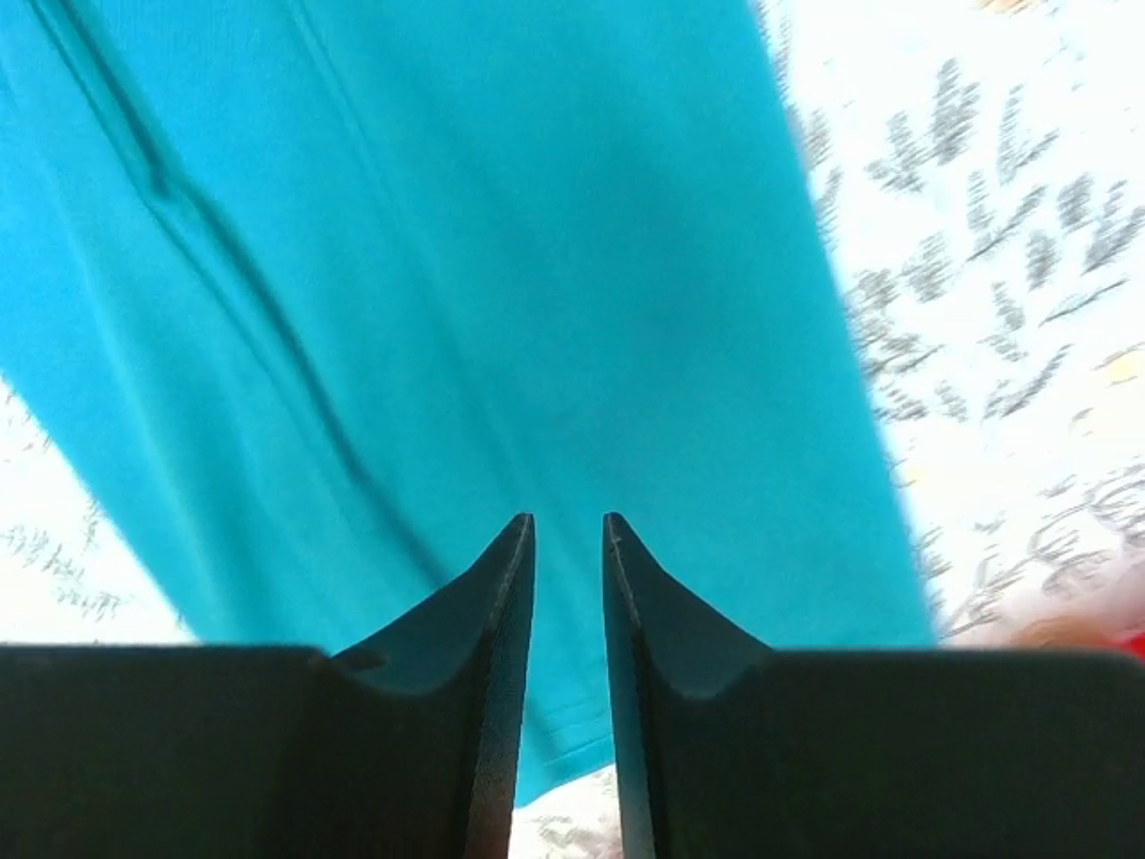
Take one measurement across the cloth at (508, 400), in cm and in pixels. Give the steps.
Physical size: about 25.4 cm
Endpoints: (27, 400), (866, 400)
Size in the image = 866 - 27 = 839 px
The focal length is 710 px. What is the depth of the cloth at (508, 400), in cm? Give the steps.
Depth = focal length * physical size / size in the image = 710 * 25.4 / 839 = 21.5 cm
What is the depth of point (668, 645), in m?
0.08
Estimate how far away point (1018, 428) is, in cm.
21.3
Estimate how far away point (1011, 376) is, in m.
0.21
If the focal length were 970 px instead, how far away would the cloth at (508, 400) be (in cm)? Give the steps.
Depth = focal length * physical size / size in the image = 970 * 25.4 / 839 = 29.4 cm
